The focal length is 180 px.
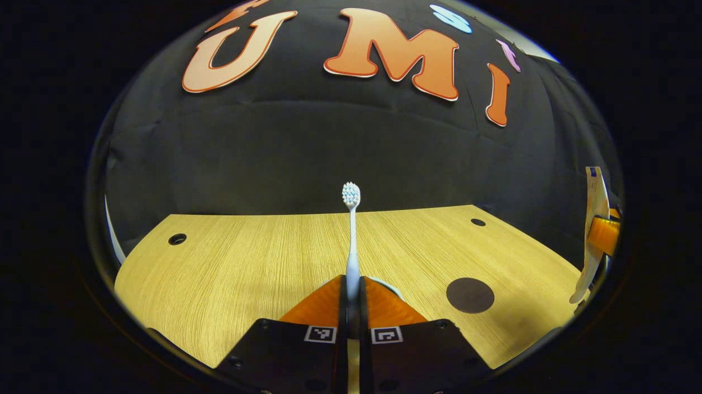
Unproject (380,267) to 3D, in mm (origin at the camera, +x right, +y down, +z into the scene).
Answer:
(55, 148, 305)

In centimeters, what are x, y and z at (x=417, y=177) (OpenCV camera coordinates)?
(19.4, -6.4, 49.4)

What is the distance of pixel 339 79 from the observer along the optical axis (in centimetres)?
31.9

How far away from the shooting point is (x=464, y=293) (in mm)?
227

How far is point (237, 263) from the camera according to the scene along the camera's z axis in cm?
26.5

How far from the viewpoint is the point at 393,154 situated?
1.451 feet

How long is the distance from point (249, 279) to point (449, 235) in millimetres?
474

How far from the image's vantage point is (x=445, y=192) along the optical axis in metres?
0.549

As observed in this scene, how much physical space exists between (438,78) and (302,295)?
62.9cm

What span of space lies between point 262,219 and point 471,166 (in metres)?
0.687

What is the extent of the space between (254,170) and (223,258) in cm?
24.1

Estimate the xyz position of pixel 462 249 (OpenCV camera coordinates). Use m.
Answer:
(0.273, 0.143, 0.361)

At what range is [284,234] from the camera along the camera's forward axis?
38.2 cm

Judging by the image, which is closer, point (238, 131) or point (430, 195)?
point (238, 131)

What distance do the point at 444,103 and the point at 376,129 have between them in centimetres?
22.7

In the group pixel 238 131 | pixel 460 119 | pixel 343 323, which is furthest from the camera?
pixel 460 119

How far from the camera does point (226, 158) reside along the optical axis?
0.355m

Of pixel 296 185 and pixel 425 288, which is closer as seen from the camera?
pixel 425 288

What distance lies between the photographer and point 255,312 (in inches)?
6.87

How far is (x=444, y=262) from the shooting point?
31.6 cm

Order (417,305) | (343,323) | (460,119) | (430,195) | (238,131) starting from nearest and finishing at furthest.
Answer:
(343,323), (417,305), (238,131), (460,119), (430,195)

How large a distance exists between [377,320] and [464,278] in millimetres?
299

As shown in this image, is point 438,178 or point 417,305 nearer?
point 417,305
